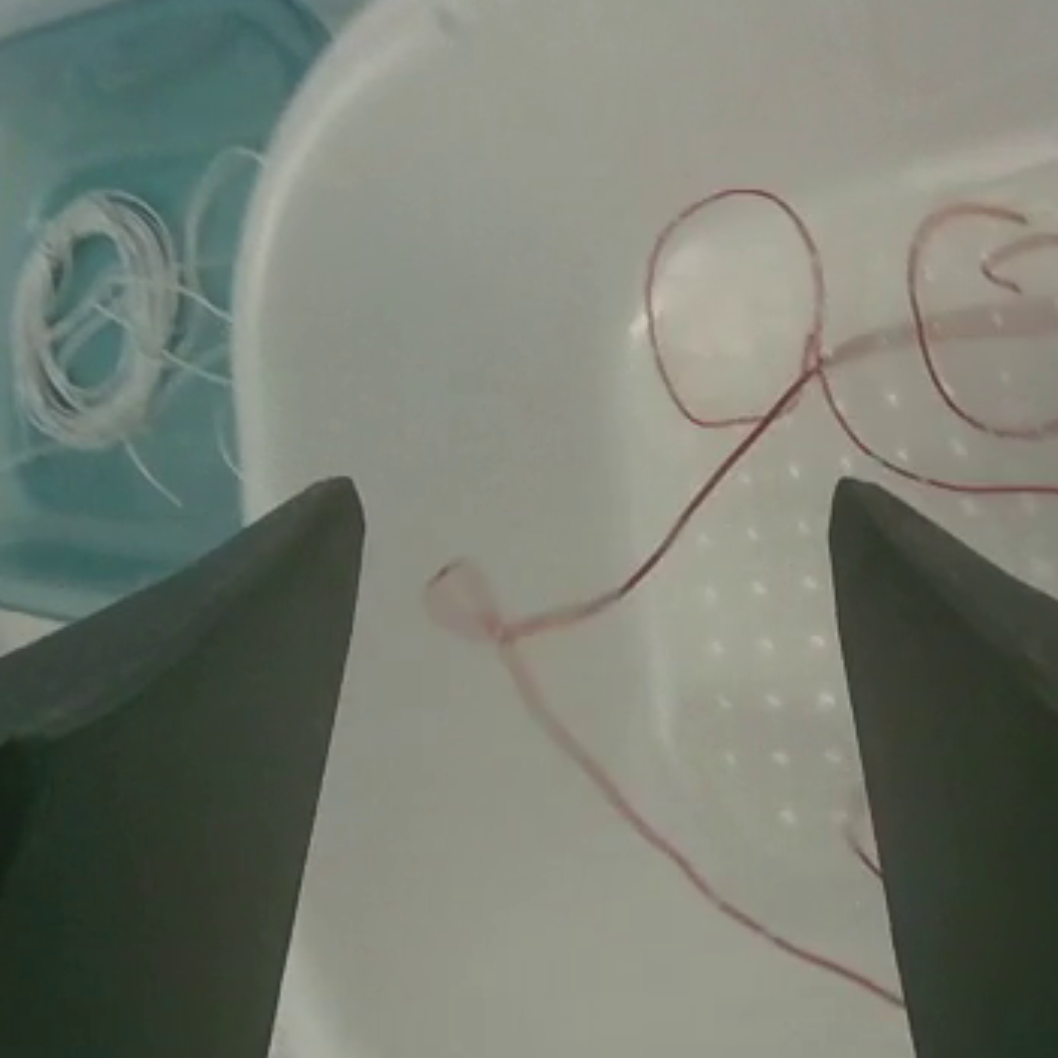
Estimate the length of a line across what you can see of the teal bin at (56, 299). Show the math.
Actual size ≈ 26.5 cm
Edge pixels: (1, 606), (111, 4)
Apparent size = √((111 − 1)² + (606 − 4)²) = 612 px
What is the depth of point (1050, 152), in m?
0.333
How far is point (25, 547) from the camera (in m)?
0.562
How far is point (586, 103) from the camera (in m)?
0.316
